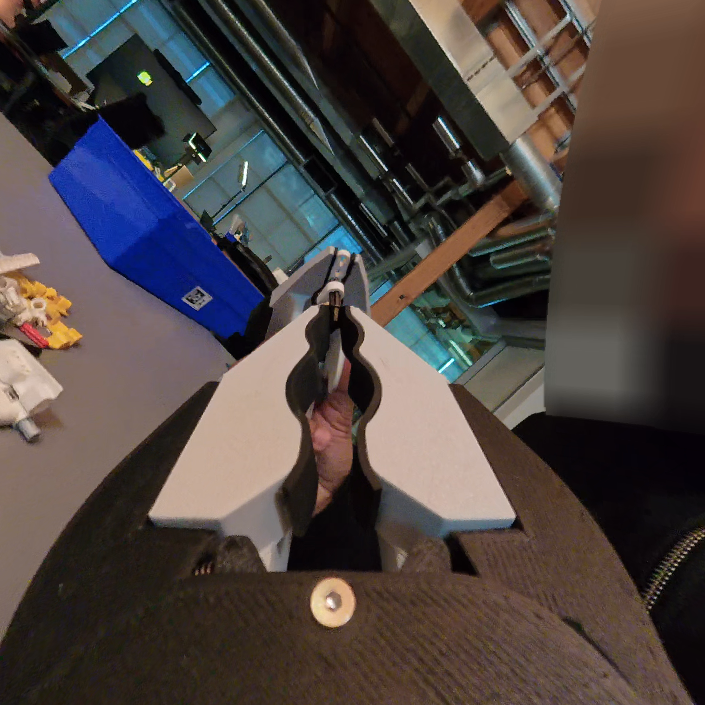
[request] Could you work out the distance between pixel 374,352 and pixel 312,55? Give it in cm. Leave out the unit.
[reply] 554.4
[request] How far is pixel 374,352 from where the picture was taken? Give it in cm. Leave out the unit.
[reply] 10.7
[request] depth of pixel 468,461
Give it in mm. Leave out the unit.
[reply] 76
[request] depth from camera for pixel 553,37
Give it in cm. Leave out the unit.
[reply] 261.7
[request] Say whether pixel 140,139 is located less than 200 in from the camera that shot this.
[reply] yes
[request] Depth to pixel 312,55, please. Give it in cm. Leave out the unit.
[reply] 437.4
